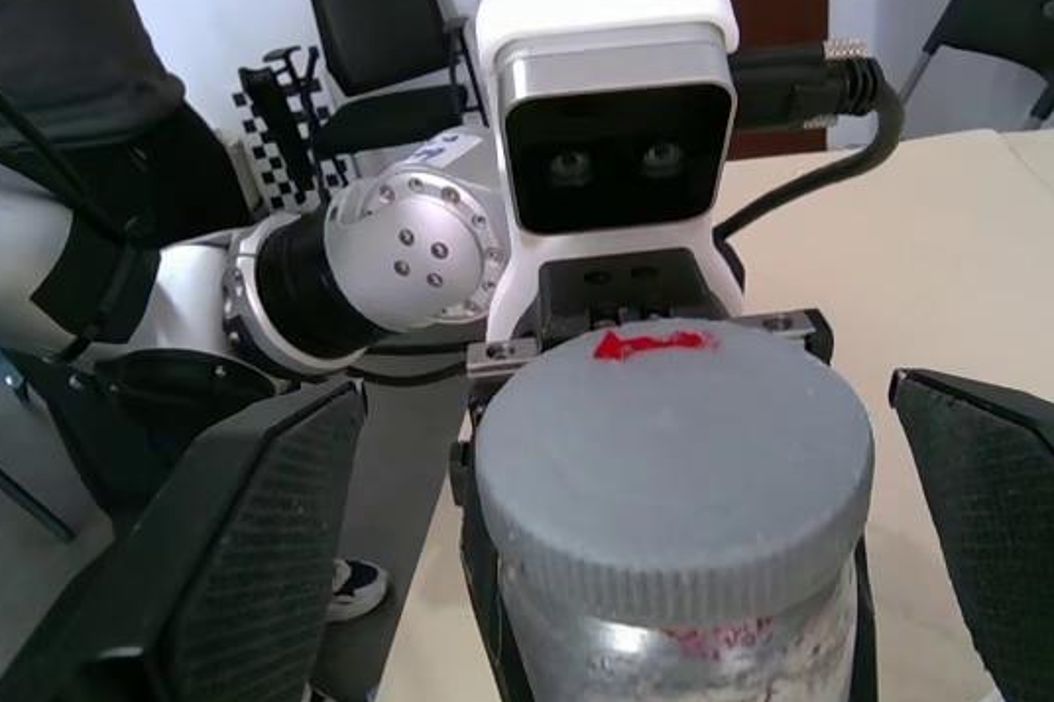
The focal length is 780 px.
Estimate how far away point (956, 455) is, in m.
0.088
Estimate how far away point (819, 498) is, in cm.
8.2
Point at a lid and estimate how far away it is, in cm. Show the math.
Position in the image: (673, 468)
Endpoints: (476, 473), (872, 473)
Size in the image = 872 - 476 = 396 px
Actual size ~ 4.5 cm
Distance from the camera = focal length * actual size / size in the image = 780 * 4.5 / 396 = 8.9 cm
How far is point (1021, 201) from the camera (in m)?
0.535
